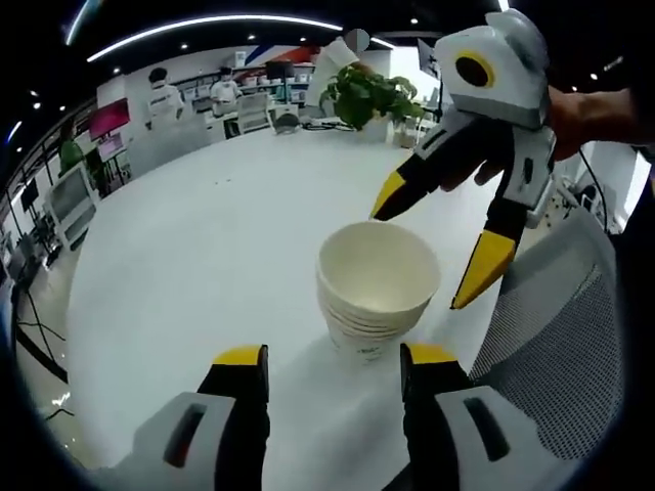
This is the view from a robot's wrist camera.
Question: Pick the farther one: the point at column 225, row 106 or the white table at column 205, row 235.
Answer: point at column 225, row 106

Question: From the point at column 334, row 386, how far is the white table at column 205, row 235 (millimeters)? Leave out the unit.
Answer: 309

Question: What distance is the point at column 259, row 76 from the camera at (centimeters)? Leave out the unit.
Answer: 360.3

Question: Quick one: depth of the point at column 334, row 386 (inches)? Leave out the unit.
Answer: 6.5

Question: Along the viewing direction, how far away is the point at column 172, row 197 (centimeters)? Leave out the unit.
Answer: 44.9

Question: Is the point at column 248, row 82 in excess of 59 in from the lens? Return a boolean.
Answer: true

